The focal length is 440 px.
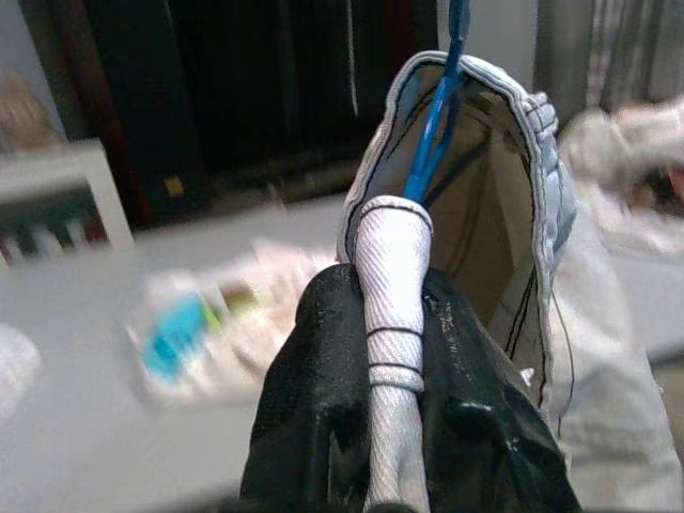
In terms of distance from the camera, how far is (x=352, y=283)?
7.7 centimetres

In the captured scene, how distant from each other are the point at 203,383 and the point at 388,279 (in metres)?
0.314

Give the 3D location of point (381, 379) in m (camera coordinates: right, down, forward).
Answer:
(0.005, 0.018, 0.065)

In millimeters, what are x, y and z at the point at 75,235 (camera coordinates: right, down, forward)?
(-778, -58, 1246)

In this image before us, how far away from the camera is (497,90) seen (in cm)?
11.6

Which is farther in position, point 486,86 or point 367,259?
point 486,86

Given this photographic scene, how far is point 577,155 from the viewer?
77.2 cm

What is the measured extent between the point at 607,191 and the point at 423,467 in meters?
0.710

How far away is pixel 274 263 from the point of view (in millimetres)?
526

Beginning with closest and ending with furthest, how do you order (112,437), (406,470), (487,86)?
(406,470)
(487,86)
(112,437)

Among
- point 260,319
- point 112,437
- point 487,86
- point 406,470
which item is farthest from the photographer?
point 260,319

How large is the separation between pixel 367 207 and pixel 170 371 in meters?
0.336

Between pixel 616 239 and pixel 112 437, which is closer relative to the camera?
pixel 112 437

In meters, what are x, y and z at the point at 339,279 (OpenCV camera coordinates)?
(-0.001, 0.004, 0.078)

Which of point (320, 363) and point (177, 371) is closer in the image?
point (320, 363)

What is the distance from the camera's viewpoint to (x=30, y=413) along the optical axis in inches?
13.68

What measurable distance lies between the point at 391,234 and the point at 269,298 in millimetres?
403

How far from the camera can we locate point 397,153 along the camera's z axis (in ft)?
0.403

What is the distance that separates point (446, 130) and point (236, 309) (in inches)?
14.49

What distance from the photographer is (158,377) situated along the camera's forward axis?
0.362 m

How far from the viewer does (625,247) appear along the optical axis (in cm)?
53.5

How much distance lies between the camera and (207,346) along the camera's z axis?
38.8 centimetres
